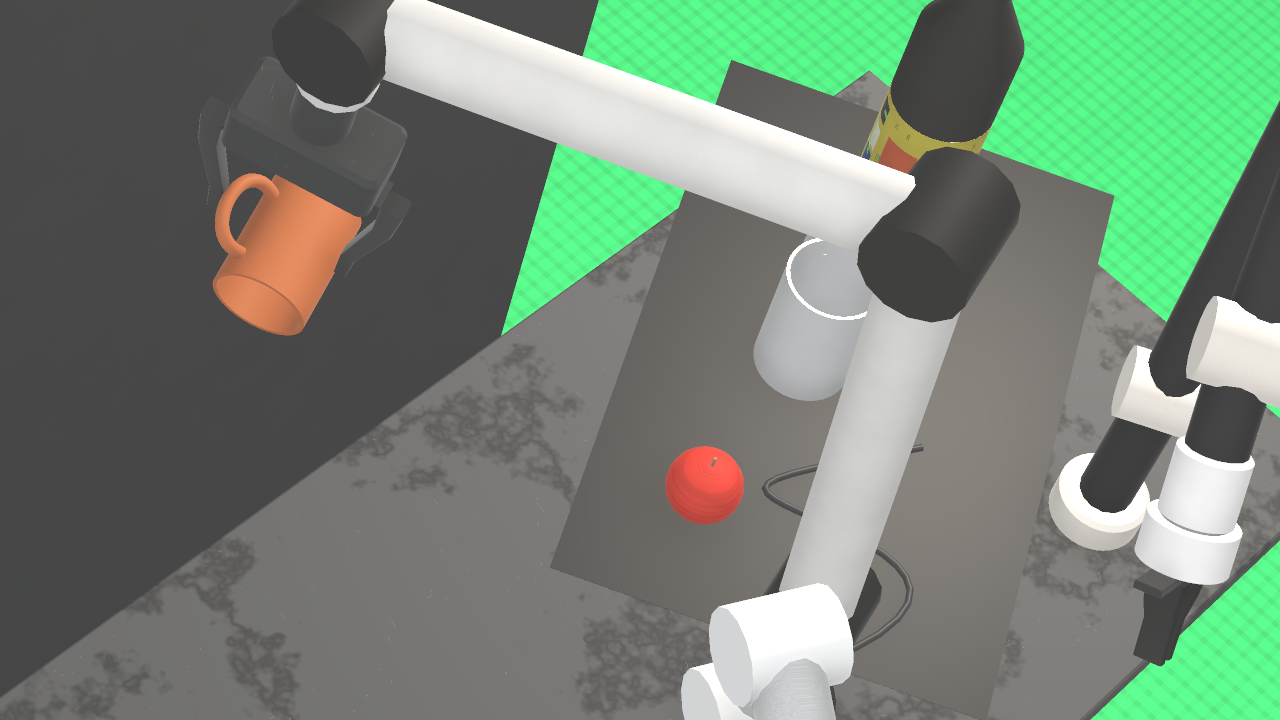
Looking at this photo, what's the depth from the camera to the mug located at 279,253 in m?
It's about 2.26 m away.
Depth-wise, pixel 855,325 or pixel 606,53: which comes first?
Pixel 855,325 sits closer.
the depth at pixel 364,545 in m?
I'd say 2.41 m.
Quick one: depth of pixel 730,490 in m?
Pixel 730,490 sits about 2.45 m away.
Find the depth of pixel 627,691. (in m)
2.39 m.
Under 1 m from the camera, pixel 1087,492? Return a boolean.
false
